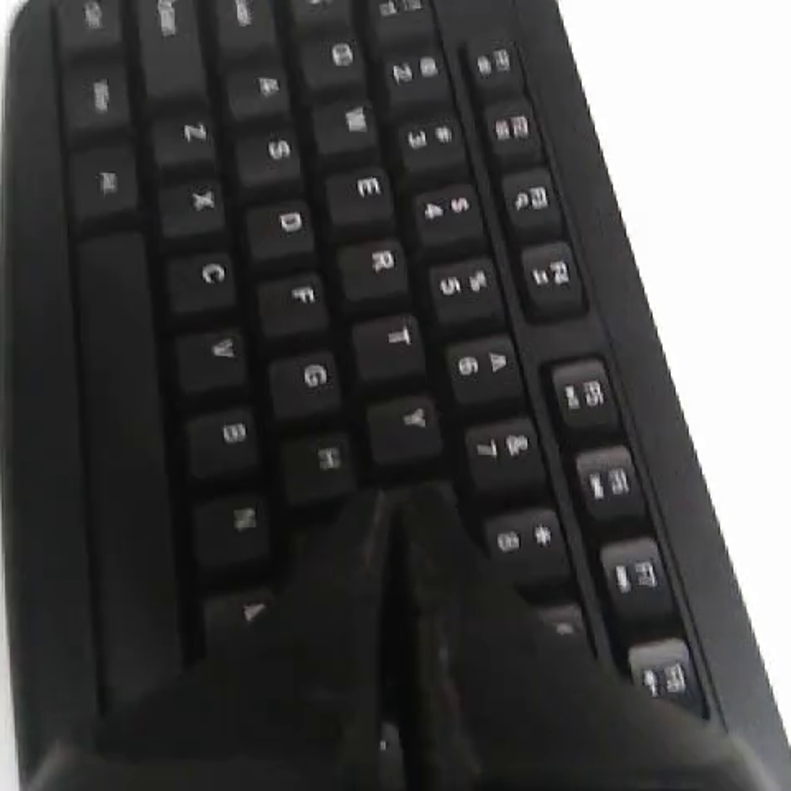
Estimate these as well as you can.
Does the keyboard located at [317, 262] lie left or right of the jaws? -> left
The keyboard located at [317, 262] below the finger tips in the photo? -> no
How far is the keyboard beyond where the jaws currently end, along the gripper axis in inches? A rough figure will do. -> roughly 3 in
